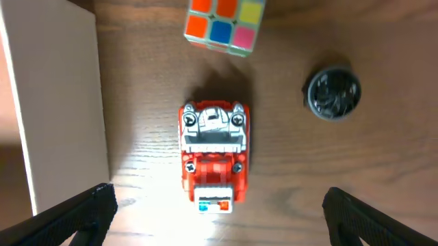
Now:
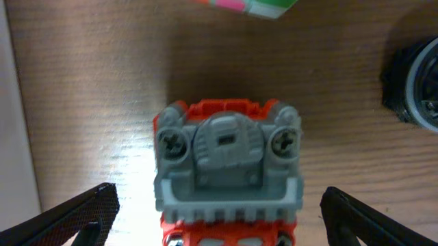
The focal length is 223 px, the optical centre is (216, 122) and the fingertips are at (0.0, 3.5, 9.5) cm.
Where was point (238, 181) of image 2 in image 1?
[217, 136]
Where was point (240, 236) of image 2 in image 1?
[217, 159]
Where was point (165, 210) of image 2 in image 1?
[186, 147]
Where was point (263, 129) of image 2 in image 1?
[228, 113]
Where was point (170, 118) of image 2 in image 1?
[189, 108]
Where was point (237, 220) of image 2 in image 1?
[216, 152]
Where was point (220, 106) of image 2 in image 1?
[211, 104]
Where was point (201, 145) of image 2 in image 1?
[201, 120]
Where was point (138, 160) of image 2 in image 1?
[165, 134]
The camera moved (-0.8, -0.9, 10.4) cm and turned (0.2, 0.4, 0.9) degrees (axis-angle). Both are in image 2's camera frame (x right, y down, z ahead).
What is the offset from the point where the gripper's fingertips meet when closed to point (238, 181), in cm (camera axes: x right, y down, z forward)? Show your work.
In image 1: (217, 136)
Lens distortion: small
Corrected for the turn = (217, 136) rotated by (-0.2, -0.4, -0.9) degrees = (216, 137)
Shift in y = 137 - 181 = -44 px
Pixels from centre = 137 - 122 = 15 px
Depth = (focal length × move down - pixels from centre × move ahead) / shift = (223 × (-0.9) - 15 × 10.4) / (-44) = (-200.7 - 156) / (-44) = -356.7 / (-44) = 8.1 cm
Right of the camera = (x - centre x) × depth / focal length = (238 - 216) × 8.1 / 223 = 0.8 cm
Down from the camera = (y - centre y) × depth / focal length = (181 - 122) × 8.1 / 223 = 2.1 cm
From the fingertips = (right, down, depth) - fingertips = (0.8, 2.1, 8.1) - (0.0, 3.5, 9.5) = (0.8, -1.4, -1.4) cm
Is that point where the fingertips would close? maybe
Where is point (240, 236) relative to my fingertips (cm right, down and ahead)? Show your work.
In image 1: (217, 159)
Lens distortion: small
Corrected for the turn = (217, 159) rotated by (-0.2, -0.4, -0.9) degrees = (216, 160)
Shift in y = 160 - 236 = -76 px
Pixels from centre = 160 - 122 = 38 px
Depth = (focal length × move down - pixels from centre × move ahead) / shift = (223 × (-0.9) - 38 × 10.4) / (-76) = (-200.7 - 395.2) / (-76) = -595.9 / (-76) = 7.8 cm
Right of the camera = (x - centre x) × depth / focal length = (240 - 216) × 7.8 / 223 = 0.8 cm
Down from the camera = (y - centre y) × depth / focal length = (236 - 122) × 7.8 / 223 = 4.0 cm
From the fingertips = (right, down, depth) - fingertips = (0.8, 4.0, 7.8) - (0.0, 3.5, 9.5) = (0.8, 0.5, -1.7) cm
Is that point where the fingertips would close? yes
